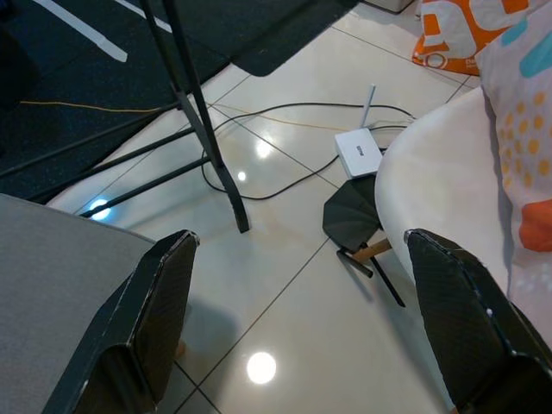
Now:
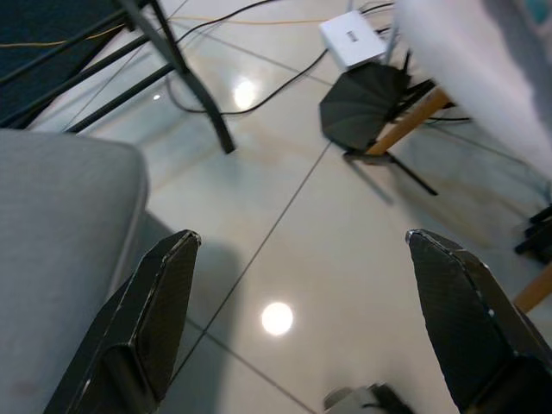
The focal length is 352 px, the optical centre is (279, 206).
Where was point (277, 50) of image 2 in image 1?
[297, 149]
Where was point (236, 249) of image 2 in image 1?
[235, 320]
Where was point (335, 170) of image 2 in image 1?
[328, 263]
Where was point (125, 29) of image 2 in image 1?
[174, 109]
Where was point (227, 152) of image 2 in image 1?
[242, 231]
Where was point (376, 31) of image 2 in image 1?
[379, 149]
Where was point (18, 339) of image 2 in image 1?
hidden
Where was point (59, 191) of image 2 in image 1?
hidden
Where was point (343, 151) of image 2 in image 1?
[338, 248]
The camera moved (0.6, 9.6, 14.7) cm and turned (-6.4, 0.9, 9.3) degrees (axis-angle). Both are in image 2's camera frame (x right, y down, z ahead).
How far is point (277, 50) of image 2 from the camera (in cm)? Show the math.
In image 1: (297, 149)
Lens distortion: small
With the camera's turn undone = (297, 149) rotated by (6.4, -0.9, -9.3) degrees = (279, 106)
Parallax in y = 106 - 50 = 56 px
Pixels from centre = 106 - 206 = -100 px
Depth = (focal length * move down - pixels from centre * move ahead) / parallax = (352 * 9.6 - (-100) * 14.7) / 56 = (3379.2 - (-1470)) / 56 = 4849.2 / 56 = 86.6 cm
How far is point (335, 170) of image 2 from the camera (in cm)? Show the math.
In image 1: (328, 263)
Lens distortion: small
With the camera's turn undone = (328, 263) rotated by (6.4, -0.9, -9.3) degrees = (327, 215)
Parallax in y = 215 - 170 = 45 px
Pixels from centre = 215 - 206 = 9 px
Depth = (focal length * move down - pixels from centre * move ahead) / parallax = (352 * 9.6 - 9 * 14.7) / 45 = (3379.2 - 132.3) / 45 = 3246.9 / 45 = 72.2 cm
